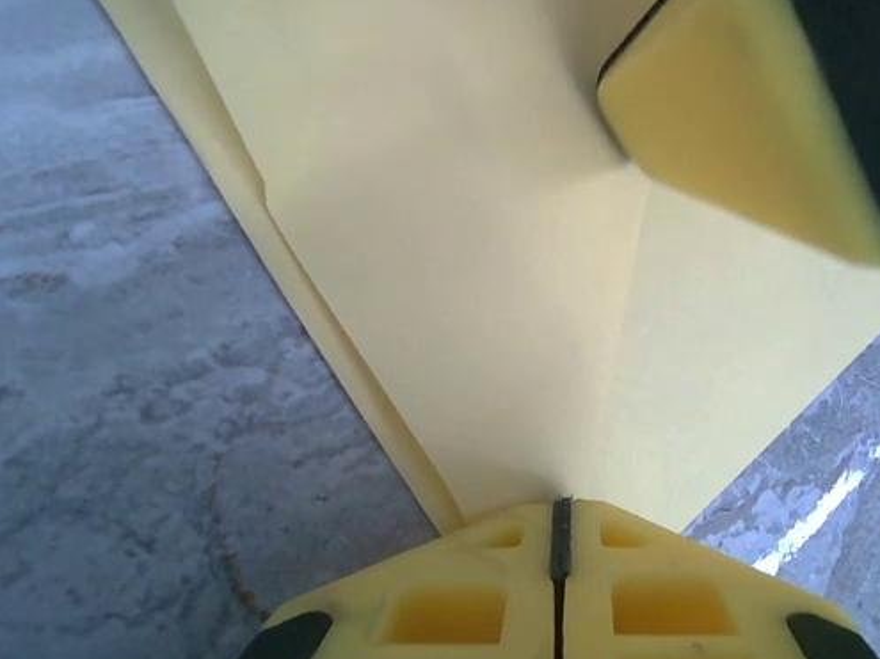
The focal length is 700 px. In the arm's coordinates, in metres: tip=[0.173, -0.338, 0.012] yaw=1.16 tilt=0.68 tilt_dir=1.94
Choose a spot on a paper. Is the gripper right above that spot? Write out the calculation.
Paper: at (488, 247)
Going straight down, the gripper lands at: (547, 538)
Gap right in the image ≈ -0.010 m
Gap up in the image ≈ 0.039 m
Image right, in the arm's axes = (cos(yaw), sin(yaw)) = (cos(1.16), sin(1.16)) = (0.399, 0.917)
Image up, in the arm's axes = (-sin(yaw), cos(yaw)) = (-0.917, 0.399)
Move = gap right × image right + gap up × image up = -0.010 × (0.399, 0.917) + 0.039 × (-0.917, 0.399) = (-0.040, 0.006) m
Target = tip + move = (0.173, -0.338) + (-0.040, 0.006) = (0.133, -0.332) m
Length of the move = √((-0.040)² + 0.006²) = 0.040 m
Lined up (within 0.02 m)? 0.040 ≥ 0.02, so no
